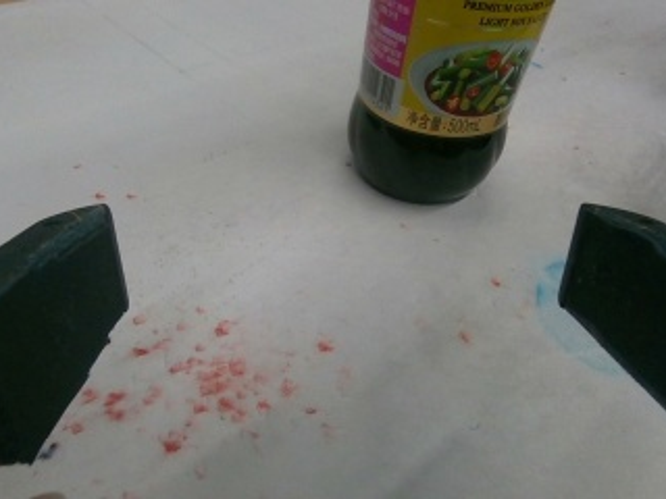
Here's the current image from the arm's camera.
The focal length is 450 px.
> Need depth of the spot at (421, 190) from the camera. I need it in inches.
Somewhere near 9.1 in.
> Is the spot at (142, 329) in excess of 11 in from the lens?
No
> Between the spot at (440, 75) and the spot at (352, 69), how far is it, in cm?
15.5 cm or so.
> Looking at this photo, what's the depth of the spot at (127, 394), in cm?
Somewhere near 15.5 cm.
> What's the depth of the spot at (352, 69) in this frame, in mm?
331 mm, roughly.
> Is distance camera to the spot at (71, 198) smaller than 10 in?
Yes
